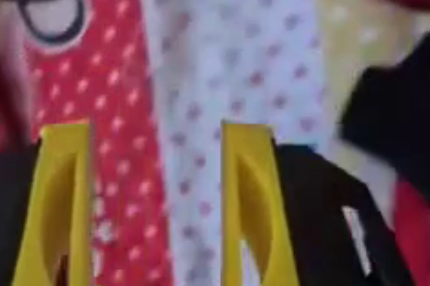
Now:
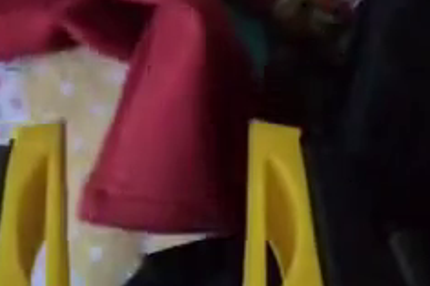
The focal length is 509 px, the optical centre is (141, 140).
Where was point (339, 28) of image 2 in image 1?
out of view
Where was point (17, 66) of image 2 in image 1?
out of view
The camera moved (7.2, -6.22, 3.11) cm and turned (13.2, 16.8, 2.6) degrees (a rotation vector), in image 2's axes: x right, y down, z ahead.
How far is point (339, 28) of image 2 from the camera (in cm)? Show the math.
In image 1: out of view, so can't triangulate
Depth ≈ 25.9 cm
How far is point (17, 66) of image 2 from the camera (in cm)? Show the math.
In image 1: out of view, so can't triangulate
Depth ≈ 32.4 cm
